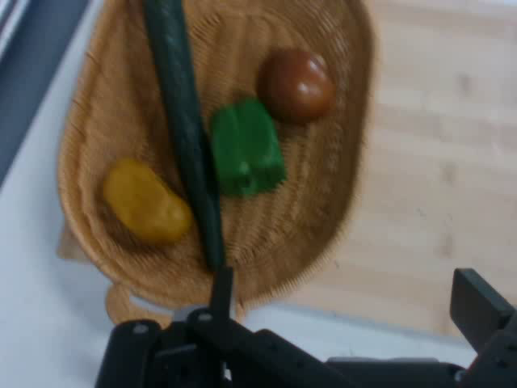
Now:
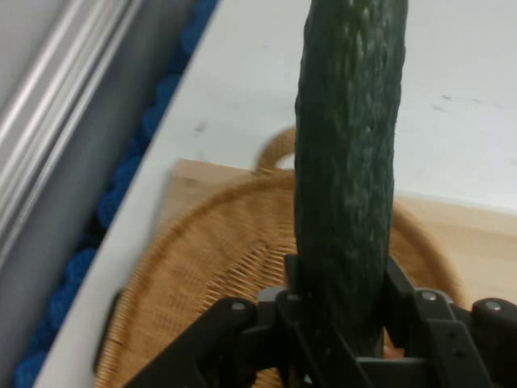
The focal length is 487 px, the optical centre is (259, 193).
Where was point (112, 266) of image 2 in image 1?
[82, 43]
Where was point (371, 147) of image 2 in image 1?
out of view
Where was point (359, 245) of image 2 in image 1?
moved
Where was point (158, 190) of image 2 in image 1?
out of view
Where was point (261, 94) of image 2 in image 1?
out of view
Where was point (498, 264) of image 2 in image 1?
[410, 23]
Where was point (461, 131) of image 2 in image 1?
out of view
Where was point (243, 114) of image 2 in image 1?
out of view
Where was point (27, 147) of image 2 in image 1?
out of view
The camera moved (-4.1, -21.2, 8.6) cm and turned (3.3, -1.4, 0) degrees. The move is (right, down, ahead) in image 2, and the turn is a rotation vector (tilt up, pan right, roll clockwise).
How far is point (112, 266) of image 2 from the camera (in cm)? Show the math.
Same point in image 1: (82, 43)
Lens distortion: small
Without the rotation = (82, 43) rotated by (-3.3, 1.4, 0) degrees = (98, 74)
Disparity in y = 74 − 266 = -192 px
Pixels from centre = 74 − 193 = -119 px
Depth = (focal length × move down − pixels from centre × move ahead) / disparity = (487 × (-21.2) − (-119) × 8.6) / (-192) = (-10324.4 − (-1023.4)) / (-192) = -9301 / (-192) = 48.4 cm
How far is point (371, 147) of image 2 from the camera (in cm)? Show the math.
Same point in image 1: out of view, so can't triangulate
Depth by eye ≈ 14.1 cm
